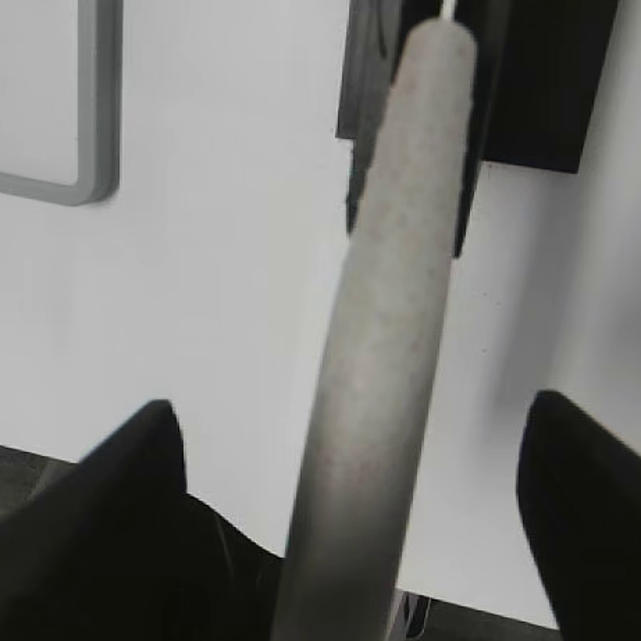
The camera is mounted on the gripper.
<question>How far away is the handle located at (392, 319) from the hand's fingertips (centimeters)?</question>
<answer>3.7 cm away.</answer>
